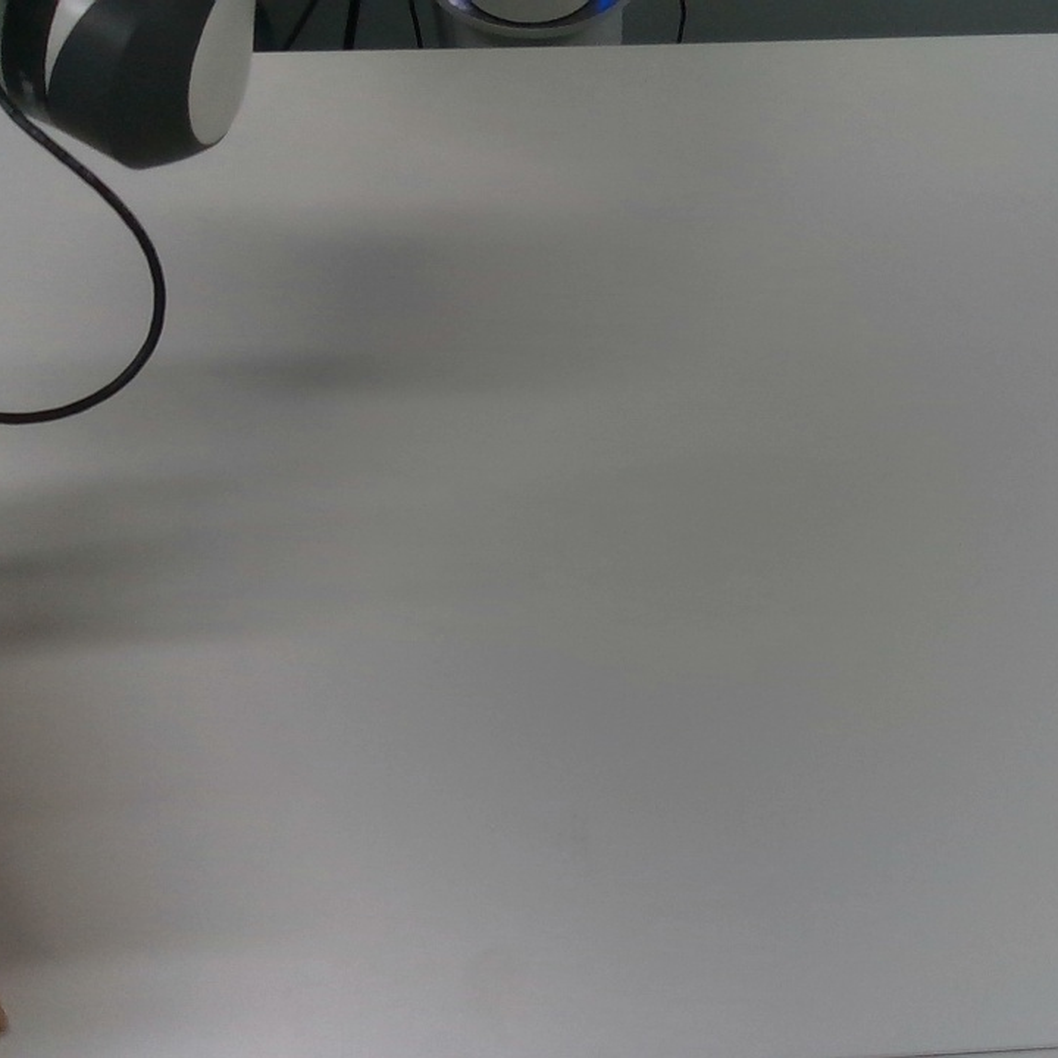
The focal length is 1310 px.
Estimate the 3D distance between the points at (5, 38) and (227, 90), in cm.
9.2
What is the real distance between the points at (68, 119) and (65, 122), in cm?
0.6
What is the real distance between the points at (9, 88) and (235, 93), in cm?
9.8
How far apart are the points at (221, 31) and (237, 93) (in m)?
0.031
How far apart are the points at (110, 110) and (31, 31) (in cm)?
4.4
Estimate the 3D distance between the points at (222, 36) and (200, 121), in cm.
3.9
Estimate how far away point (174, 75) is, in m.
0.572
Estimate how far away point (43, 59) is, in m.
0.569
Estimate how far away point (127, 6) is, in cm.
56.0
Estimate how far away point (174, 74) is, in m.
0.572
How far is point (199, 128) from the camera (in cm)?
59.7
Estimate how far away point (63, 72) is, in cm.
57.0
